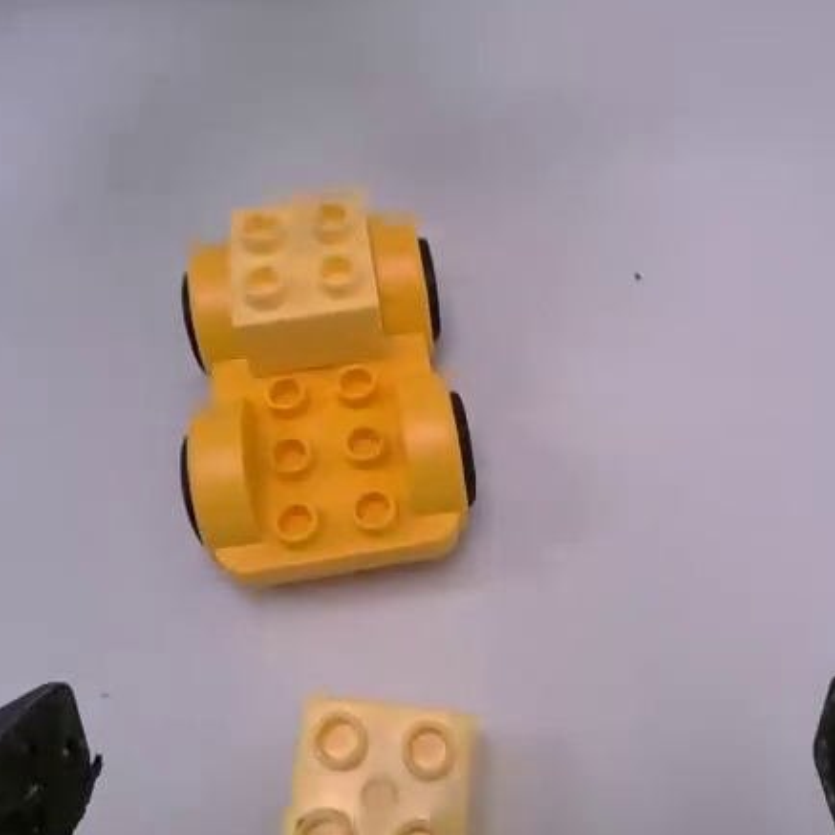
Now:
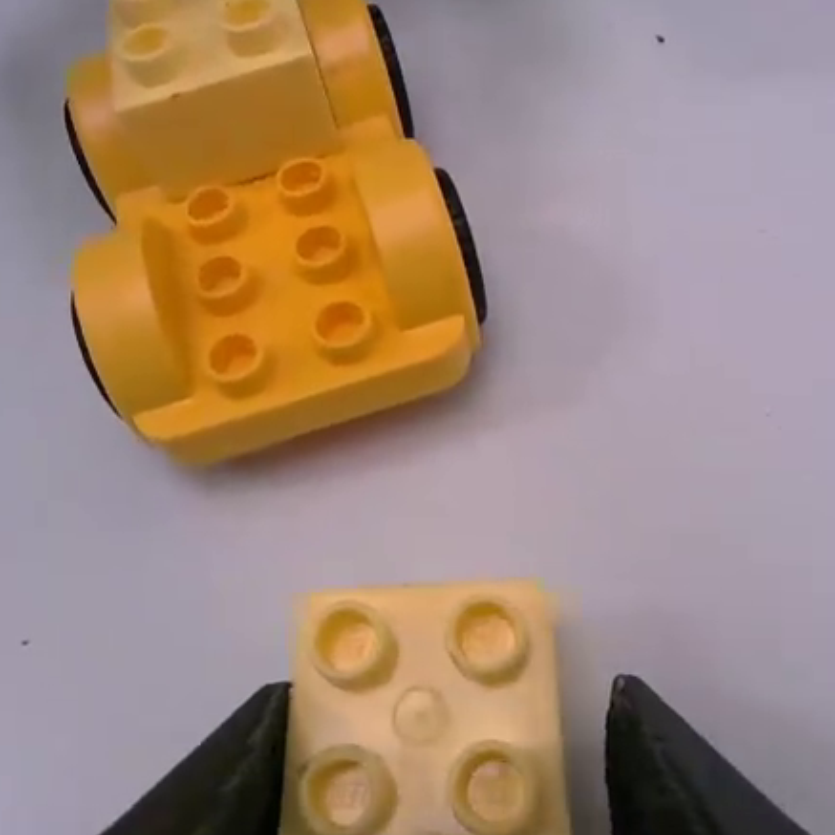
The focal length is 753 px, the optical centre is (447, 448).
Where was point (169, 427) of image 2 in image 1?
[240, 562]
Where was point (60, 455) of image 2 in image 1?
[143, 551]
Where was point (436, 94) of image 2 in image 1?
[463, 292]
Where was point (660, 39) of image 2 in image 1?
[637, 276]
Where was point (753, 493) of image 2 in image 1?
[645, 663]
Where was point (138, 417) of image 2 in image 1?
[219, 550]
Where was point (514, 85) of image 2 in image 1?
[524, 295]
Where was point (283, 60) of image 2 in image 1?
[357, 306]
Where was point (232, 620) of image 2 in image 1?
[263, 702]
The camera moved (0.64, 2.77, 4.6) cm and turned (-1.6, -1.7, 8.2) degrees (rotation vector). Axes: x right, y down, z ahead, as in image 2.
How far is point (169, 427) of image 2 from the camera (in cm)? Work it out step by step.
Same point in image 1: (240, 562)
Lens distortion: small
Without the rotation = (240, 562) rotated by (1.6, 1.7, -8.2) degrees = (281, 566)
Disparity in y = 566 - 427 = 139 px
Pixels from centre = 566 - 448 = 118 px
Depth = (focal length × move down - pixels from centre × move ahead) / disparity = (753 × 2.77 - 118 × 4.6) / 139 = (2085.81 - 542.8) / 139 = 1543.01 / 139 = 11.1 cm
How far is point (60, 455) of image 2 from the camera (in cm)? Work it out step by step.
Same point in image 1: (143, 551)
Lens distortion: small
Without the rotation = (143, 551) rotated by (1.6, 1.7, -8.2) degrees = (186, 569)
Disparity in x = 186 - 60 = 126 px
Pixels from centre = 186 - 447 = -261 px
Depth = (focal length × move right - pixels from centre × move ahead) / disparity = (753 × 0.64 - (-261) × 4.6) / 126 = (481.92 - (-1200.6)) / 126 = 1682.52 / 126 = 13.4 cm
